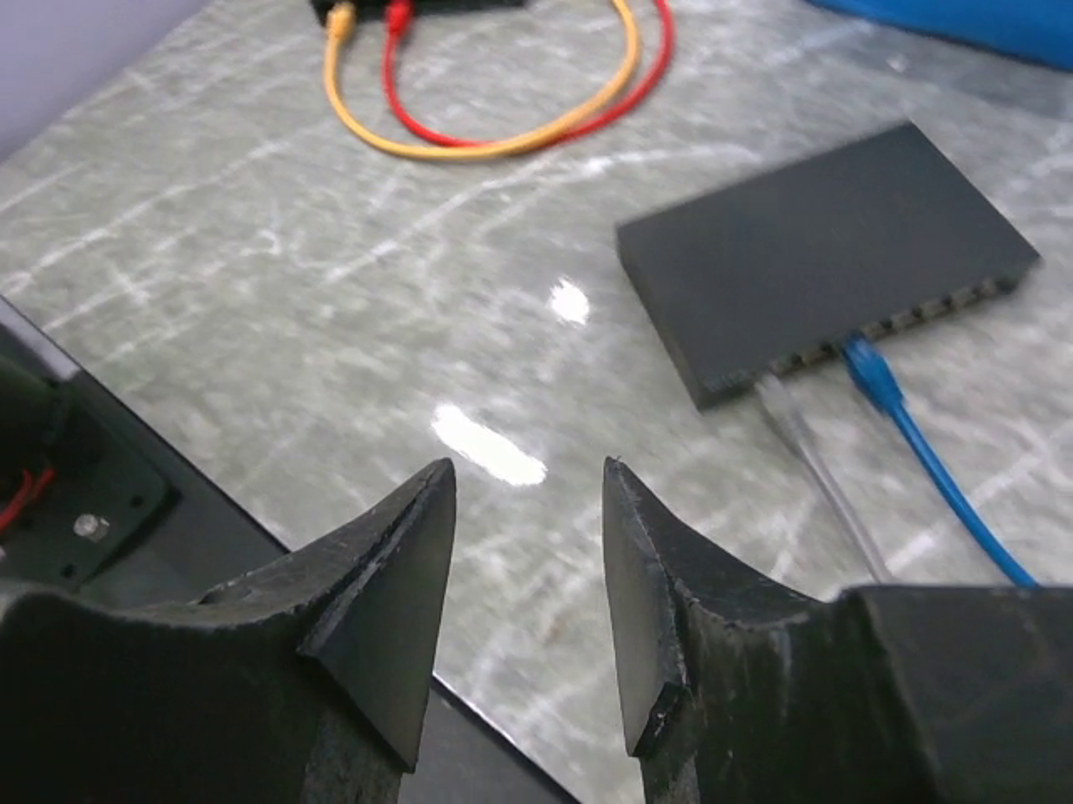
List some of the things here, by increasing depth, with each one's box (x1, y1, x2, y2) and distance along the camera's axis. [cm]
- blue plastic object: [892, 407, 1038, 588], 25.0 cm
- blue ethernet cable: [843, 337, 1038, 588], 27.5 cm

